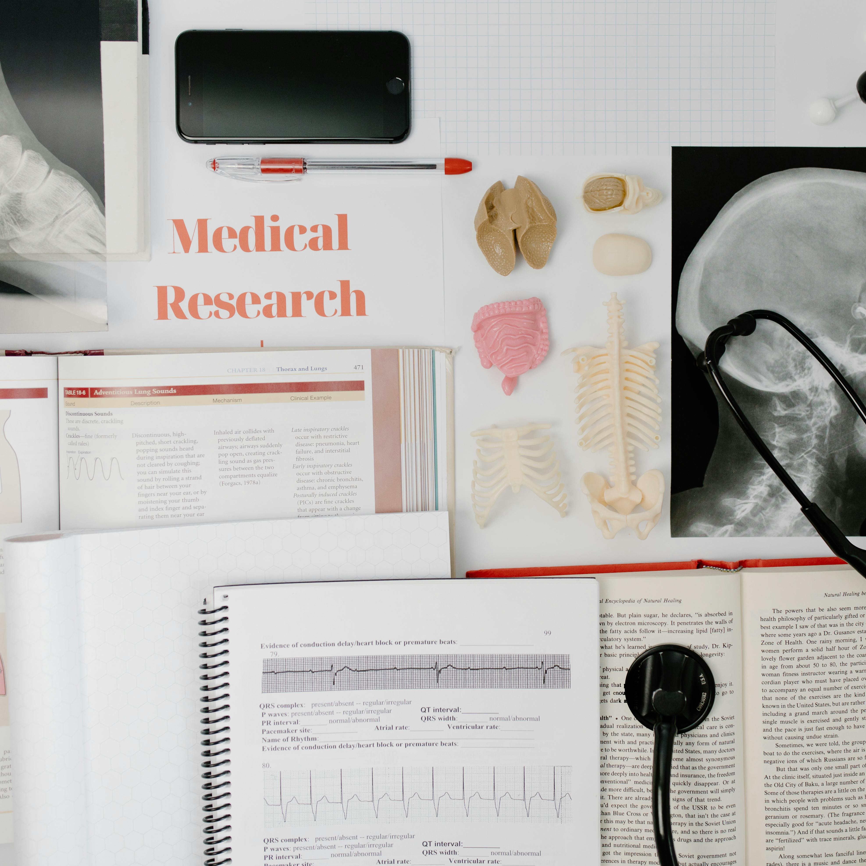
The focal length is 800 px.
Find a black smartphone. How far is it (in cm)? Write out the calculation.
Location: (291, 84)
Edge pixels: (177, 84), (408, 87)
Span in pixels = sqrt((408 - 177)**2 + (87 - 84)**2) = 231 px
True span ~ 13.7 cm
Depth = focal length * true span / span in pixels = 800 * 13.7 / 231 = 47.4 cm
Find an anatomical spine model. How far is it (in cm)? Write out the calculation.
Location: (620, 427)
Edge pixels: (612, 292), (638, 536)
Span in pixels = sqrt((638 - 612)**2 + (536 - 292)**2) = 245 px
True span ~ 14.7 cm
Depth = focal length * true span / span in pixels = 800 * 14.7 / 245 = 48.0 cm
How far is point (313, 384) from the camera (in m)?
0.473
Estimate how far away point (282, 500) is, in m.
0.473
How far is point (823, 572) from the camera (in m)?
0.483
